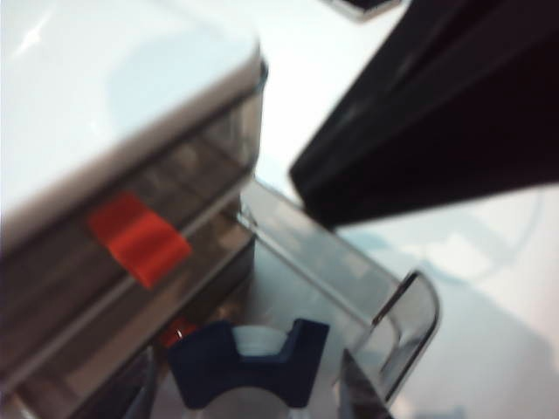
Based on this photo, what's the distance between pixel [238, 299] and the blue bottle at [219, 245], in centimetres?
Blue bottle not visible
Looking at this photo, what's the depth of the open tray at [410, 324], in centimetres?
~23.3 centimeters
